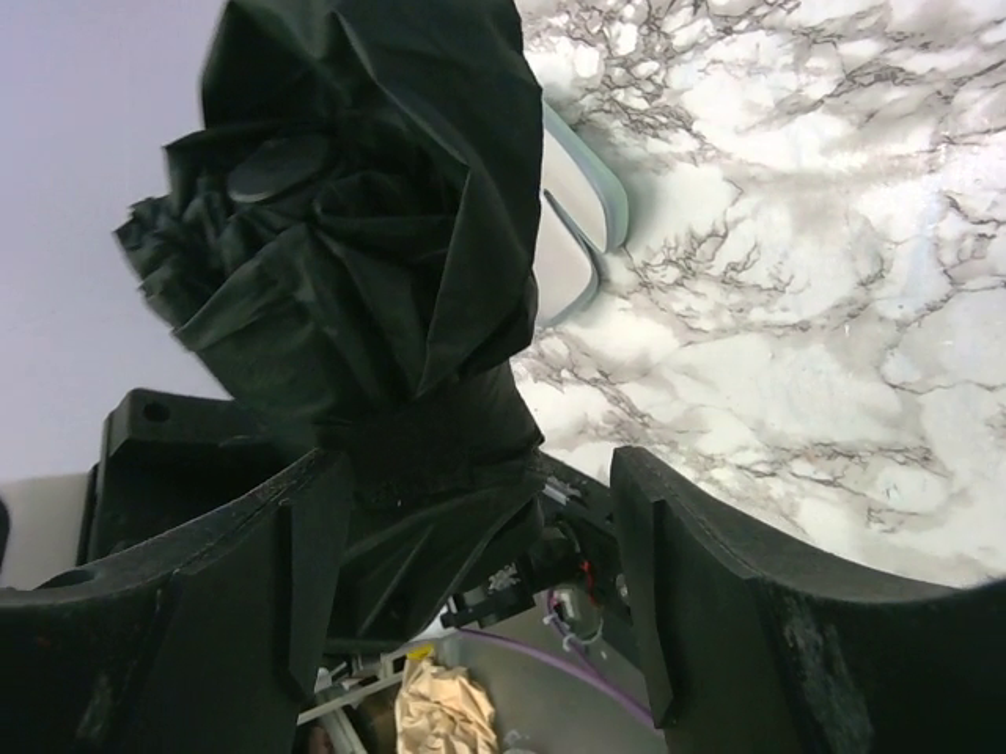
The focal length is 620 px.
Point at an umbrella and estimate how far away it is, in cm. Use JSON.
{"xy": [334, 250], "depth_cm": 11.5}
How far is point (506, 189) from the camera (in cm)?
11.3
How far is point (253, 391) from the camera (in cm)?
13.6
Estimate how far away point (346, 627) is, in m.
0.193
